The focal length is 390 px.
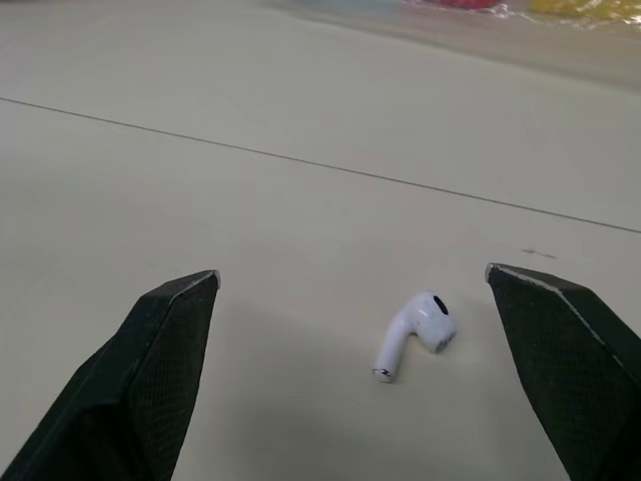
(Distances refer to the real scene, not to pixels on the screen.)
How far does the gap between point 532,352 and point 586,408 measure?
0.02m

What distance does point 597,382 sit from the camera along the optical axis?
0.206 ft

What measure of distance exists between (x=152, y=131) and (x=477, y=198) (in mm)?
179

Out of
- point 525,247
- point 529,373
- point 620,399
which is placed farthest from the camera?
point 525,247

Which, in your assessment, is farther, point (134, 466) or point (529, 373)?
point (529, 373)

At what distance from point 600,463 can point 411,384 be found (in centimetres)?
6.3

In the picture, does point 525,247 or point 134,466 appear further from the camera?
point 525,247

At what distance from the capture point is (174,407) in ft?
0.23

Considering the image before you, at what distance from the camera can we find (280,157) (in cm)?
20.5

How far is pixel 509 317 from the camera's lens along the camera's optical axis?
93 mm

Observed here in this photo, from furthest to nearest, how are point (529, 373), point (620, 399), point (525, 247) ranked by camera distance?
point (525, 247), point (529, 373), point (620, 399)

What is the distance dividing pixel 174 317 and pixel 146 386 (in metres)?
0.01

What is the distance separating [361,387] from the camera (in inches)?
4.80

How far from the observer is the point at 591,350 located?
6.4cm

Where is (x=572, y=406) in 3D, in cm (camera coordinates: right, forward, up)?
(4.4, 6.9, -2.9)

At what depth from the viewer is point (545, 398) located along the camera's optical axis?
77mm

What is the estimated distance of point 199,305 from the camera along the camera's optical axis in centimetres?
8.7

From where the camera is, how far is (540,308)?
0.08 metres

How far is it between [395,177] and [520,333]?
0.12 meters

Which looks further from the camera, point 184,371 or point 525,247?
point 525,247

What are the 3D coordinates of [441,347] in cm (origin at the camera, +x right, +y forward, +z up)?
(3.9, 12.8, -3.4)

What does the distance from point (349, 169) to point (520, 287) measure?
12.2 cm

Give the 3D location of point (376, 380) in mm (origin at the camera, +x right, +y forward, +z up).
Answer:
(17, 123, -43)
